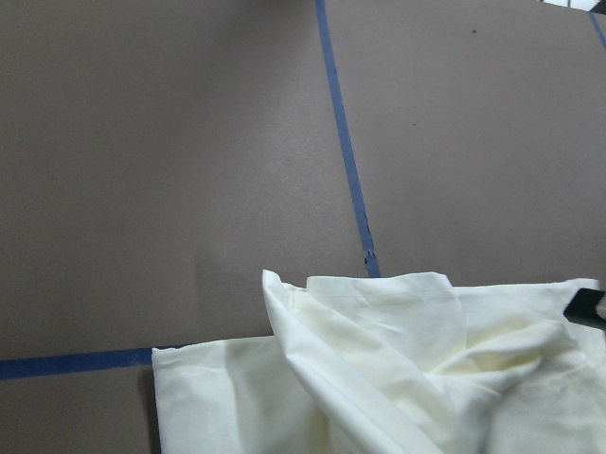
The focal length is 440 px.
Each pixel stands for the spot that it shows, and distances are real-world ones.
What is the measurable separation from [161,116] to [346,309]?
0.20 meters

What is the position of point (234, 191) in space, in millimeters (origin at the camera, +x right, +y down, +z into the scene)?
(-53, -30, 341)

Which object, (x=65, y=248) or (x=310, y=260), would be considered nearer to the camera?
(x=65, y=248)

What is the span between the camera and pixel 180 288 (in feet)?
0.93

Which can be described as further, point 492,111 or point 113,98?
point 492,111

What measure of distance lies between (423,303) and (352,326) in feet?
0.22

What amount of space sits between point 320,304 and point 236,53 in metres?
0.26

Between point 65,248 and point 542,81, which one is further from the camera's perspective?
point 542,81

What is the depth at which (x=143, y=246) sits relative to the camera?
0.29 meters

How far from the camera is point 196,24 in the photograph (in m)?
0.41

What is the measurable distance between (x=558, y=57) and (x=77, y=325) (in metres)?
0.61

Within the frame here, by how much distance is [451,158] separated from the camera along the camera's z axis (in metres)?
0.43

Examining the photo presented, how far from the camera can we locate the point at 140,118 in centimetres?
33.4

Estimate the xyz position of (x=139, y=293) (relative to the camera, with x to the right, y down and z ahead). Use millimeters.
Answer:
(-101, 39, 271)

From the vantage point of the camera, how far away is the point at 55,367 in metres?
0.23

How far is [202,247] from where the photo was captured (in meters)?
0.30

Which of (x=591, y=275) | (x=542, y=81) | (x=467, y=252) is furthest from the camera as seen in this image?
(x=542, y=81)

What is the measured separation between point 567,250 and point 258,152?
314 millimetres

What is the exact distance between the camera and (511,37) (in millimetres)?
544

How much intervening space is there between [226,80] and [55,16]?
0.461ft

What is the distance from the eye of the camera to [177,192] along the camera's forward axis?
31.8 cm

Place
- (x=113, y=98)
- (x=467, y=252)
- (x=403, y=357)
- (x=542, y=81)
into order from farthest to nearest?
(x=542, y=81) > (x=467, y=252) > (x=113, y=98) > (x=403, y=357)

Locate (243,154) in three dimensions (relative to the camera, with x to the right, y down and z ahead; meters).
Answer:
(-0.049, -0.062, 0.362)
